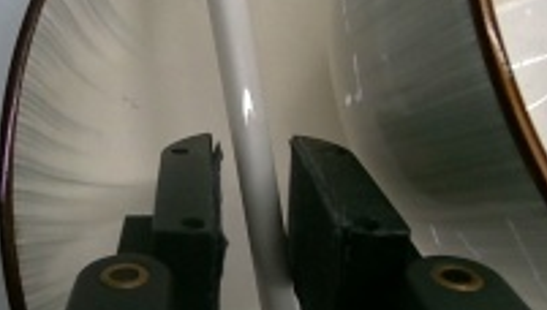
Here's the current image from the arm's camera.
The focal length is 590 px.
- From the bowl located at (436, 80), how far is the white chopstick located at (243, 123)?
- Roughly 3.3 centimetres.
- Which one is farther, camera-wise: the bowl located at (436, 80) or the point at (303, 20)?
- The point at (303, 20) is the more distant one.
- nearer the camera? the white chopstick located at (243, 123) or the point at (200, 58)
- The white chopstick located at (243, 123) is closer.
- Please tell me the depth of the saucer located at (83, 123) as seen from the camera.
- Roughly 10.7 centimetres from the viewpoint.
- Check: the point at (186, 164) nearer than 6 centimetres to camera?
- No
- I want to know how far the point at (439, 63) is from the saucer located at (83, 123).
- Looks like 6.3 centimetres.
